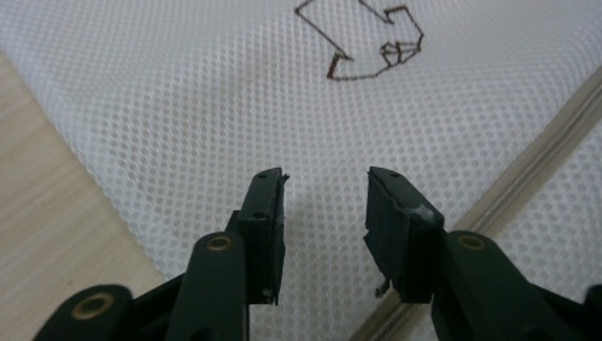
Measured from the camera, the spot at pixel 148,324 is 6.3 centimetres away.
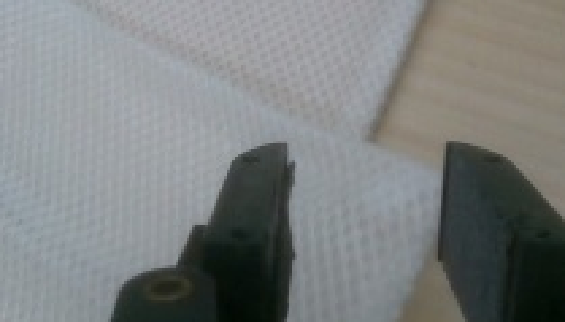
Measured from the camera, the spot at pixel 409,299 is 16.8 centimetres away.
